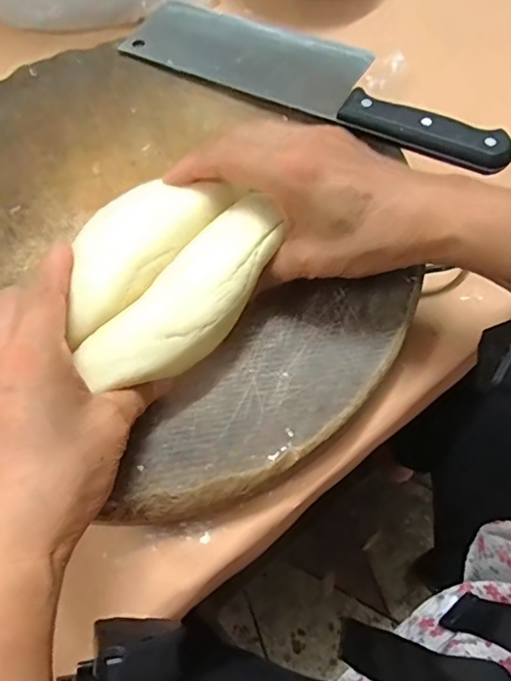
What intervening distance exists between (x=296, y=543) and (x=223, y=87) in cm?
78.8

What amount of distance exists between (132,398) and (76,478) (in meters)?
0.053

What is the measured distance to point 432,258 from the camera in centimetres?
25.5

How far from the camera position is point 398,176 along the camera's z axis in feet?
0.826

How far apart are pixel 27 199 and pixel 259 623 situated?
80.8cm

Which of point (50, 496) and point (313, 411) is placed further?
point (313, 411)

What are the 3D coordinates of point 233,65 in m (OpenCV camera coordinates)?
(-0.016, -0.201, 0.385)

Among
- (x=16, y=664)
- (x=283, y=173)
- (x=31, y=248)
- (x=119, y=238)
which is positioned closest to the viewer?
(x=16, y=664)

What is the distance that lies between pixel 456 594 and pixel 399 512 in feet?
2.039

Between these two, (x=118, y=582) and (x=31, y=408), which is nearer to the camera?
(x=31, y=408)

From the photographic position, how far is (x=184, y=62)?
391 millimetres

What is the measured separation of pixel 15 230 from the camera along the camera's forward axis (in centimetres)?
34.0

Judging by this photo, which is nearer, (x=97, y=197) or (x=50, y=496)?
(x=50, y=496)

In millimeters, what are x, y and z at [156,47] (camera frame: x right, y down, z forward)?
(-75, -223, 401)

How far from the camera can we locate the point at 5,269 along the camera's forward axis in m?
0.328

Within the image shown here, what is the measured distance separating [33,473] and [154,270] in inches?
4.62

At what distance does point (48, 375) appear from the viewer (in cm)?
21.1

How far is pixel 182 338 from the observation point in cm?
25.1

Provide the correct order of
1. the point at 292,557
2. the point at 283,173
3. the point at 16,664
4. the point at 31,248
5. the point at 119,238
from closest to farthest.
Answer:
the point at 16,664 < the point at 283,173 < the point at 119,238 < the point at 31,248 < the point at 292,557

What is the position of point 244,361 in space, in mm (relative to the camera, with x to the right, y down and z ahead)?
(-6, 12, 294)

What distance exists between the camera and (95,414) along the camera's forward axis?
222 mm

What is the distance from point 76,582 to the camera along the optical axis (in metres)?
0.281

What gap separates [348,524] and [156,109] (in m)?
0.815
